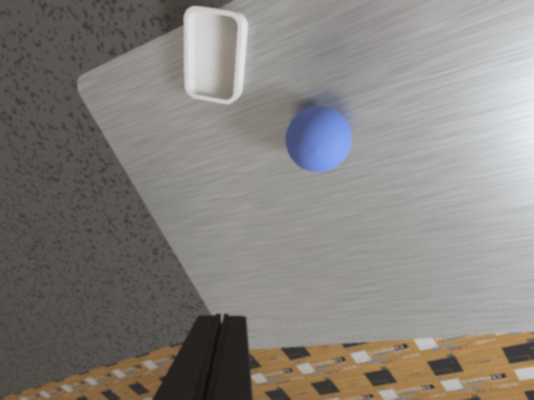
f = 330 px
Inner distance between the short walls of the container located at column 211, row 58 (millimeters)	67
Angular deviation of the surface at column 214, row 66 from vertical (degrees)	90
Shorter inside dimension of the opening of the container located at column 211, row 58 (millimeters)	43
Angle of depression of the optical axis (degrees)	58
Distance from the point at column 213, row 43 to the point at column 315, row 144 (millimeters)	130
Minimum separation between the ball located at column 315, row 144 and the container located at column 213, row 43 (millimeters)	53
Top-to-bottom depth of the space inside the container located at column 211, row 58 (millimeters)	14
